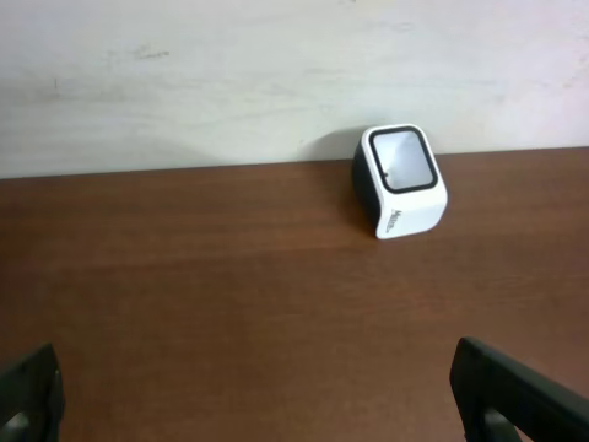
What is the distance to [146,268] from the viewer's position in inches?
17.95

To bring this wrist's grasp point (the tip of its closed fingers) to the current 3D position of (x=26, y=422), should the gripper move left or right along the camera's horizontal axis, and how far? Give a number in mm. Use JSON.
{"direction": "left", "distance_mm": 47}

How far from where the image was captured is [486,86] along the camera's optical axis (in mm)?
539

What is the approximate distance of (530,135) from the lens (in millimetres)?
634

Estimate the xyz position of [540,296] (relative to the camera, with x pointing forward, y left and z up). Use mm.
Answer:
(501, -294, -91)

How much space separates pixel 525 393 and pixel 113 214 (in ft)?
1.650

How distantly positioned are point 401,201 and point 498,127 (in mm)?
240

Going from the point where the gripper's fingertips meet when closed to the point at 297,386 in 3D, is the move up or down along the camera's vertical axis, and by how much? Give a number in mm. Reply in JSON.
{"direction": "down", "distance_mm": 132}

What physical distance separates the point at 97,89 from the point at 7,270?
23.5 centimetres

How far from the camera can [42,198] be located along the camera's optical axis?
0.494 m

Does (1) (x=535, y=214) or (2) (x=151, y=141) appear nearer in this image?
(2) (x=151, y=141)

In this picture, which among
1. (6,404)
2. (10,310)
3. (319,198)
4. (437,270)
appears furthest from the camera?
(319,198)

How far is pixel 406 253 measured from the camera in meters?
0.514

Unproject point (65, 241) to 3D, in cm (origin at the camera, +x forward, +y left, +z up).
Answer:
(46.3, 28.0, -2.5)

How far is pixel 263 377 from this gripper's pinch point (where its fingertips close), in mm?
332

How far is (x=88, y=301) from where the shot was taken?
424 millimetres

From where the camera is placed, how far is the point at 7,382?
0.232 feet

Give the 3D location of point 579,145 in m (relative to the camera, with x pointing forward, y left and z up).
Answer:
(0.676, -0.455, 0.121)

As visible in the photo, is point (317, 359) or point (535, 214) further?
point (535, 214)

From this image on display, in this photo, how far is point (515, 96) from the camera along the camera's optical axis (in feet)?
1.845

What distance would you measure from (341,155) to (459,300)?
9.94 inches

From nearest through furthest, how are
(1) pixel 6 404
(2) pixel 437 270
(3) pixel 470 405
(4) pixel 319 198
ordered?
(1) pixel 6 404 < (3) pixel 470 405 < (2) pixel 437 270 < (4) pixel 319 198

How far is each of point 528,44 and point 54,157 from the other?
60.8 cm

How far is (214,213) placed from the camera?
0.515 meters

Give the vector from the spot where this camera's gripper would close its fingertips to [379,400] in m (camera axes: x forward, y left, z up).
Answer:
(0.309, -0.094, -0.145)

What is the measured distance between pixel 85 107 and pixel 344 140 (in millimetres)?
340

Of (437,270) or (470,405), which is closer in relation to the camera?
(470,405)
